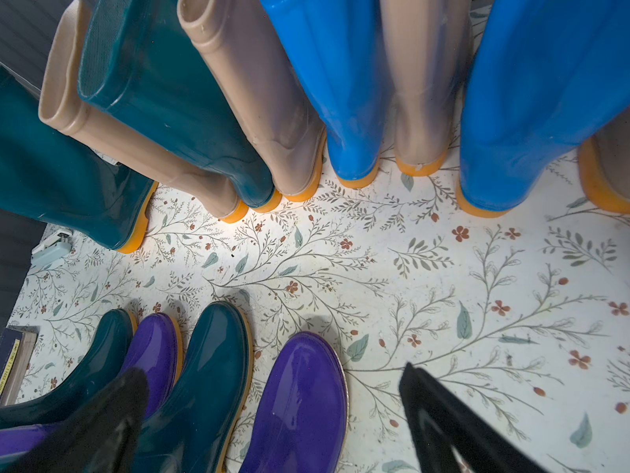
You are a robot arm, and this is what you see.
Input: Consider two statements: the beige boot at (228,28) is to the right of the bright blue rain boot at (569,60), and the beige boot at (228,28) is to the left of the bright blue rain boot at (569,60). Which statement holds, the first claim or the second claim? Format: JSON
Output: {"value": "the second claim"}
Input: Seen from the reverse side of a transparent slide of this photo, which side of the bright blue rain boot at (569,60) is the beige boot at (228,28) on: right or left? Format: JSON
Output: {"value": "right"}
